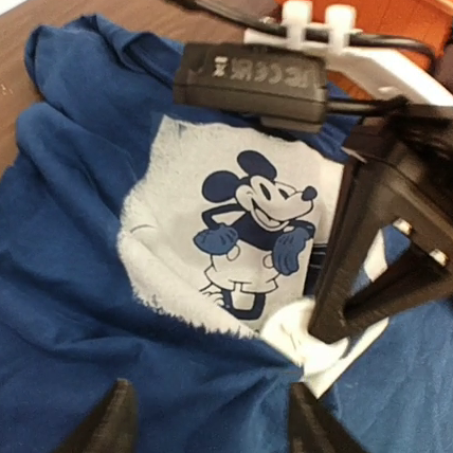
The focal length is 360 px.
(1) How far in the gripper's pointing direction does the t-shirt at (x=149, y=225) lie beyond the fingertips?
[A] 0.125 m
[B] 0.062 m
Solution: A
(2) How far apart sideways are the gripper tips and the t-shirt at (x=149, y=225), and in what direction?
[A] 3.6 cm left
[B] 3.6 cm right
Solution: A
